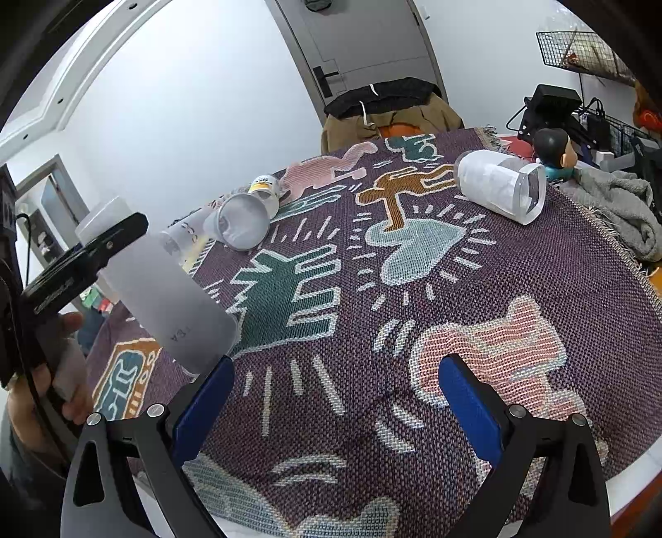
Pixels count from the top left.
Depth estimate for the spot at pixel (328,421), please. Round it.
Somewhere near 6 inches.
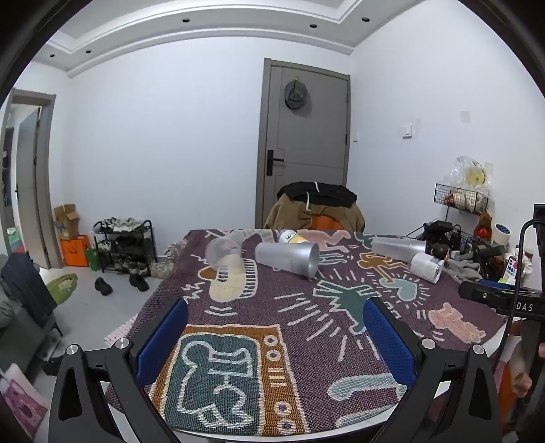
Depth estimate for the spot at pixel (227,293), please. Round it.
Somewhere near 16 inches.
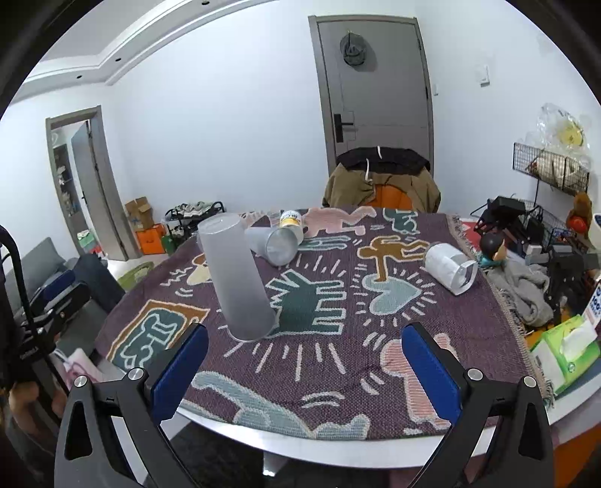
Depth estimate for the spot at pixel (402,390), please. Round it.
Somewhere near 9 inches.
